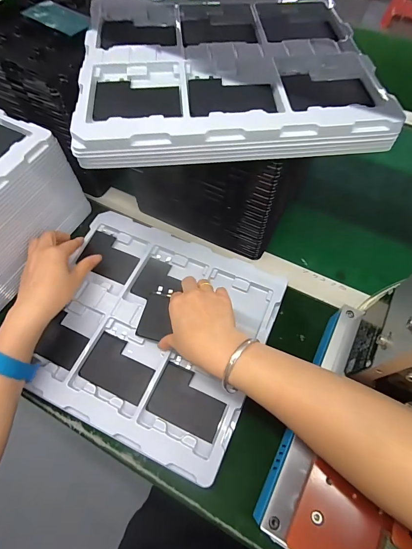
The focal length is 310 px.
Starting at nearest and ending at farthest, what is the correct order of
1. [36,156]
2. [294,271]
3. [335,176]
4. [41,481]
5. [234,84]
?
1. [234,84]
2. [36,156]
3. [294,271]
4. [335,176]
5. [41,481]

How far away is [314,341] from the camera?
0.416 meters

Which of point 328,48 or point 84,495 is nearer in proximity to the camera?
point 328,48

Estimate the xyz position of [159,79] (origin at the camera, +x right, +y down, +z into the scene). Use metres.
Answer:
(-0.052, -0.217, 0.344)

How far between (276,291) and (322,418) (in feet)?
0.736

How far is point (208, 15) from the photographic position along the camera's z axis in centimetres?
40.8

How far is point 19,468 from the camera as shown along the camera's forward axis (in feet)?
2.189

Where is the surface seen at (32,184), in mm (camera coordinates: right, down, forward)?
(-226, -117, 397)

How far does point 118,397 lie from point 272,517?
20.7cm

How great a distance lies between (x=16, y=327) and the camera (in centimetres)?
33.9

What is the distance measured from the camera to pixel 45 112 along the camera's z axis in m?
0.414

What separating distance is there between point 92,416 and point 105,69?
0.398m

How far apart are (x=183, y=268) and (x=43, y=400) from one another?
0.251 m

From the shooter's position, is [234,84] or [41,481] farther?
[41,481]

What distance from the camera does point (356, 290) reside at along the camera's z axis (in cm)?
44.6

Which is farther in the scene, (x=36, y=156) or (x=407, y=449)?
(x=36, y=156)

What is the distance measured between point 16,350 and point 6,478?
1.708 feet

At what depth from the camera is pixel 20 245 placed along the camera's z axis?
1.378 feet

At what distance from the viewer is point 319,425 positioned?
231mm

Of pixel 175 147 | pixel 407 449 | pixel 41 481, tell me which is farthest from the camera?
pixel 41 481

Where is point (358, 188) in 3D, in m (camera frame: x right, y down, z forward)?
(0.278, -0.156, 0.570)

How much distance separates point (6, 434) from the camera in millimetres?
340

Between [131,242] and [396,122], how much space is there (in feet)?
1.198
